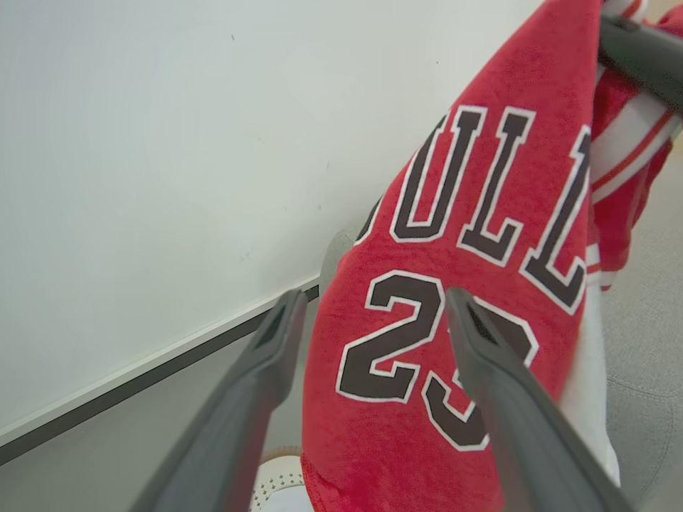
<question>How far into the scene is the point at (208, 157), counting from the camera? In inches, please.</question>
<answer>24.6 inches</answer>
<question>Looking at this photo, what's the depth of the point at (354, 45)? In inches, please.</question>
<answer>28.3 inches</answer>
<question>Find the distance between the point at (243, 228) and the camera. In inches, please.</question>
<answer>28.5 inches</answer>
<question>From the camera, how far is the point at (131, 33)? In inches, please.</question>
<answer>19.5 inches</answer>
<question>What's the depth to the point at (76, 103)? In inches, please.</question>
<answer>19.2 inches</answer>
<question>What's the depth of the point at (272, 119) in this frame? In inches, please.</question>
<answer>26.4 inches</answer>
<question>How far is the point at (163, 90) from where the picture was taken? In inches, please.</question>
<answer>21.5 inches</answer>
